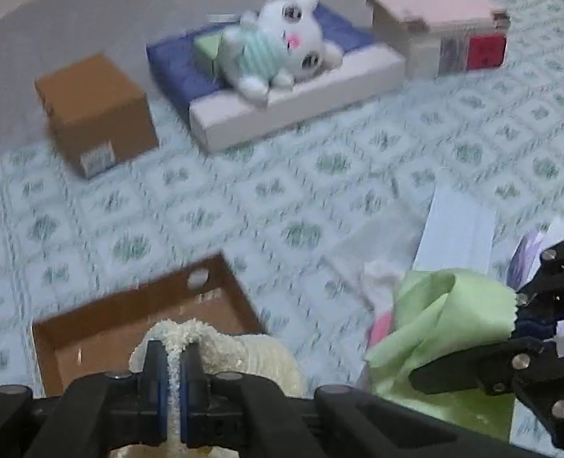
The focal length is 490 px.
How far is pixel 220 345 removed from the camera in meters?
0.139

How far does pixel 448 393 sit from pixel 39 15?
1.246 m

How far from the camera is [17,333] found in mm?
497

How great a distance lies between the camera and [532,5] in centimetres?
106.4

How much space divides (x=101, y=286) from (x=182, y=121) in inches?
12.44

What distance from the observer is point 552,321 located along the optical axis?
17.0 cm

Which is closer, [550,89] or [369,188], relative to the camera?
[369,188]

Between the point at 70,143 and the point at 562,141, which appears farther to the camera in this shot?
the point at 562,141

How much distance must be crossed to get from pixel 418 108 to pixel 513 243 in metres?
0.279

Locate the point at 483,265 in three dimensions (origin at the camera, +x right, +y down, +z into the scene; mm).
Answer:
(256, 43, 574)

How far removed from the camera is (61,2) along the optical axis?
3.583 ft

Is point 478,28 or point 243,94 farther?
point 478,28

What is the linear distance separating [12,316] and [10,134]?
37.8 centimetres

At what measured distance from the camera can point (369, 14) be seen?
971 mm

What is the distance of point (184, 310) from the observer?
527 millimetres

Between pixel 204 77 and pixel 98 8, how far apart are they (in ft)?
1.750

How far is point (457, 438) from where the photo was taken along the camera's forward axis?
7.4cm

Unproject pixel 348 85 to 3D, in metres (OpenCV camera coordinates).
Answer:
(0.110, -0.220, 0.731)

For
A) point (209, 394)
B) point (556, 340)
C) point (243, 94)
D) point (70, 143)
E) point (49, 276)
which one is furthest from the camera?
point (243, 94)

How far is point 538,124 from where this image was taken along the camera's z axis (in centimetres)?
74.5

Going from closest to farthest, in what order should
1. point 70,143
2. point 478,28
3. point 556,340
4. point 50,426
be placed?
point 50,426 → point 556,340 → point 70,143 → point 478,28

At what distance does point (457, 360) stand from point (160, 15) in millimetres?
1015

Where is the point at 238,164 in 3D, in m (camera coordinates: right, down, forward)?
(-0.060, -0.091, 0.681)
